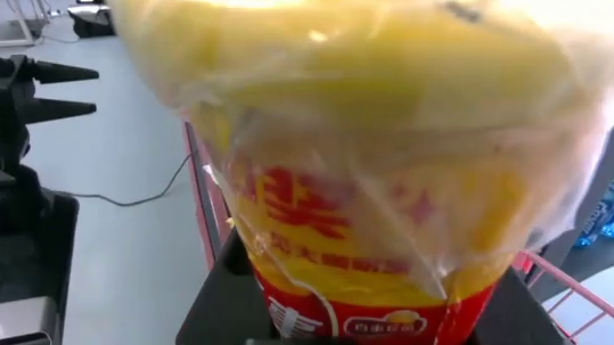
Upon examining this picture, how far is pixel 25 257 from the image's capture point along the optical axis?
0.48 m

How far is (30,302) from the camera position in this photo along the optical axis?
0.44 m

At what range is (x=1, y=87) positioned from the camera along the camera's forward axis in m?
0.39

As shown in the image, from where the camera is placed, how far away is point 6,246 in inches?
19.00

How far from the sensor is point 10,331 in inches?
16.18

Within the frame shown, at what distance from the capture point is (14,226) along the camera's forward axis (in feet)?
1.61

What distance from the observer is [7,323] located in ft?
1.36
